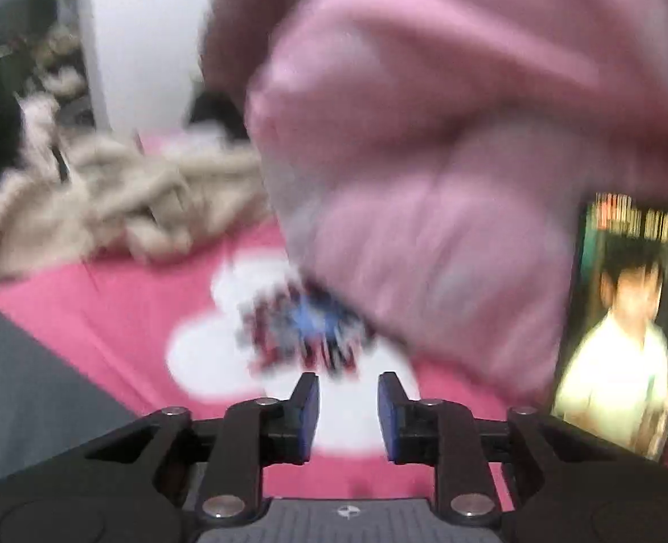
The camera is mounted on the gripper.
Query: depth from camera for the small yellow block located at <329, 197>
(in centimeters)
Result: no small yellow block visible
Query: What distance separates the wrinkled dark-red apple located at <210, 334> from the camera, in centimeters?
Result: not in view
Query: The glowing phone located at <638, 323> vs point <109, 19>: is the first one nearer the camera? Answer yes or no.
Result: yes
